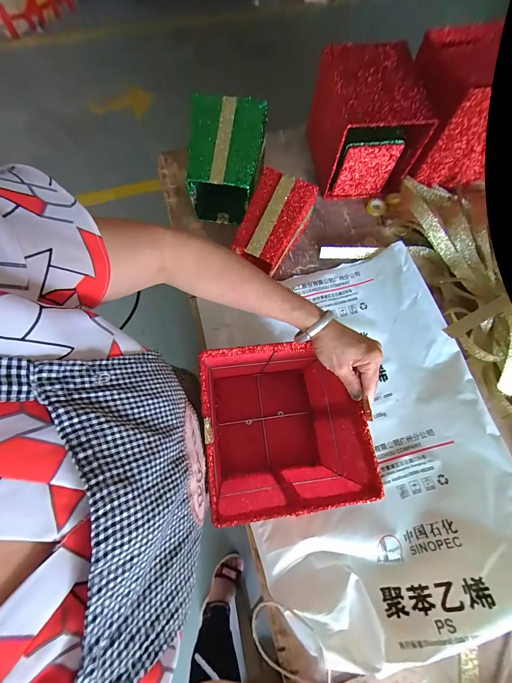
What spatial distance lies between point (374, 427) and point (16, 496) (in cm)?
59.8

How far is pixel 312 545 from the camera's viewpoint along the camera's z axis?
1.638 feet

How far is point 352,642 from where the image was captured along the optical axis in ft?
1.49

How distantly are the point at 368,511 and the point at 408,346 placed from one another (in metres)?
0.36

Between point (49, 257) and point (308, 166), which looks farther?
point (308, 166)

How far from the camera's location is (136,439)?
7.54 inches

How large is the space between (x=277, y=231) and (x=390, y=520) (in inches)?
24.59

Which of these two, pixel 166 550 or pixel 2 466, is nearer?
pixel 2 466

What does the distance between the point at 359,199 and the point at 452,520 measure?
2.561ft

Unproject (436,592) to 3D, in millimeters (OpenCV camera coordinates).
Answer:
(313, 435, 472)

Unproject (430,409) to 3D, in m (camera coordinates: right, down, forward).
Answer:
(0.373, 0.146, 0.582)

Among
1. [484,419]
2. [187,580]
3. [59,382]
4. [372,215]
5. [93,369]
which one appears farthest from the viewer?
[372,215]

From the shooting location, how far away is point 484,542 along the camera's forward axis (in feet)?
1.58

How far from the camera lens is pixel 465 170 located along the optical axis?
70.4cm

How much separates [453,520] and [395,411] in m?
0.21

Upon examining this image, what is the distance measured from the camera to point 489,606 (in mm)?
439

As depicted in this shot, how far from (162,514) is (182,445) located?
0.06m

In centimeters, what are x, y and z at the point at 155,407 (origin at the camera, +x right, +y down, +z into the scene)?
(-8.2, 5.4, 22.1)

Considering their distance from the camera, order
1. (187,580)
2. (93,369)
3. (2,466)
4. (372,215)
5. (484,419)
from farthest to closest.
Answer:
(372,215) → (484,419) → (187,580) → (93,369) → (2,466)

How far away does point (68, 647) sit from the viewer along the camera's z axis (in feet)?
0.46

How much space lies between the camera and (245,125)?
0.59 m

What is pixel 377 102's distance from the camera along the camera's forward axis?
0.57 m

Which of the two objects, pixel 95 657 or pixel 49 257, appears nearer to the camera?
pixel 95 657
